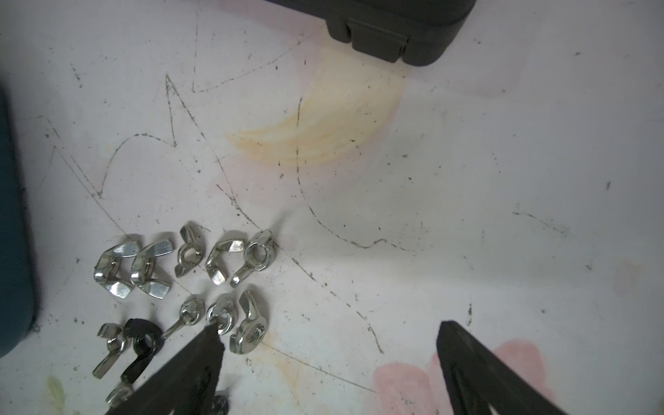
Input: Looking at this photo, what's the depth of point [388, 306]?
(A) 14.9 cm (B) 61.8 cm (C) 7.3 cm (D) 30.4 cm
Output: (A) 14.9 cm
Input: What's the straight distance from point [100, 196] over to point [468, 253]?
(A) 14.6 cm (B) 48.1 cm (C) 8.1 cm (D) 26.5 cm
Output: (D) 26.5 cm
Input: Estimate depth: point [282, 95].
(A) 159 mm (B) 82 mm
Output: (A) 159 mm
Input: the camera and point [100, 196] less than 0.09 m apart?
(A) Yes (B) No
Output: (B) No
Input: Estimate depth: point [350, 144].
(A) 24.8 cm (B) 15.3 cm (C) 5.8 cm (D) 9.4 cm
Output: (B) 15.3 cm
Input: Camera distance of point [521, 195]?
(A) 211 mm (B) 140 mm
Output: (B) 140 mm
